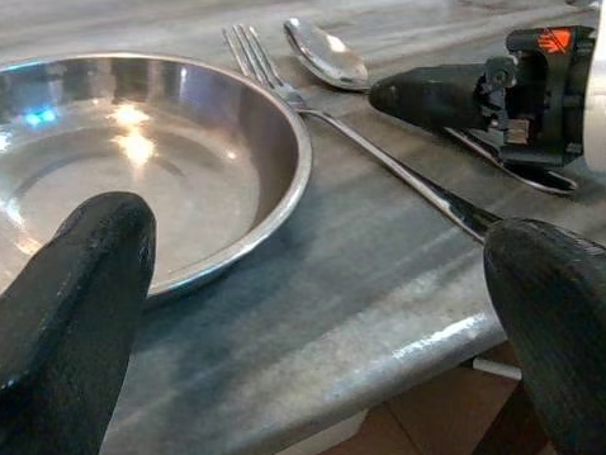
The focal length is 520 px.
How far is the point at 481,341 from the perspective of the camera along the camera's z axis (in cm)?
18.1

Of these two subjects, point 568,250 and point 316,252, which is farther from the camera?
point 316,252

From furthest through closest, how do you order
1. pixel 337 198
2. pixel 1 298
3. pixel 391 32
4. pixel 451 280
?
pixel 391 32, pixel 337 198, pixel 451 280, pixel 1 298

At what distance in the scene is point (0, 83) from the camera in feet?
0.695

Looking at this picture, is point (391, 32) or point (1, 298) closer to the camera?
point (1, 298)

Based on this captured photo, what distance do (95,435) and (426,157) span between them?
0.691ft

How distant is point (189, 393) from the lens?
14.9 cm

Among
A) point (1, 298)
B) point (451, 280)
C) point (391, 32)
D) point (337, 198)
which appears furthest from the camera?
point (391, 32)

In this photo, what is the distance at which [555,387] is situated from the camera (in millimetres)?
81

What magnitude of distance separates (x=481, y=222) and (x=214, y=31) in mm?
239

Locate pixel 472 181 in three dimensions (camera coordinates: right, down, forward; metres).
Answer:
(0.079, -0.021, 0.242)

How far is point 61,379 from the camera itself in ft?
0.206

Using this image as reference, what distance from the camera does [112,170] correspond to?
0.701 feet

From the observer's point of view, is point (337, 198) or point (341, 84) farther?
point (341, 84)

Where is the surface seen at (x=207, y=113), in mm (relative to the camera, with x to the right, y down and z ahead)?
(-44, -53, 233)

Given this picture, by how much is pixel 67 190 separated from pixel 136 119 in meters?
0.048

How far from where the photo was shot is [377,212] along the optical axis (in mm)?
218

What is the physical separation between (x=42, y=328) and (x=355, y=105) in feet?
0.815

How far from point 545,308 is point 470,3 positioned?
450 mm

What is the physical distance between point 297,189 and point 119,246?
0.101m

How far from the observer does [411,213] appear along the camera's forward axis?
22.0cm

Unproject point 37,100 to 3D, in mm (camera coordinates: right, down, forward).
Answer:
(-118, -56, 221)

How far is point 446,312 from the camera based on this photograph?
183 millimetres
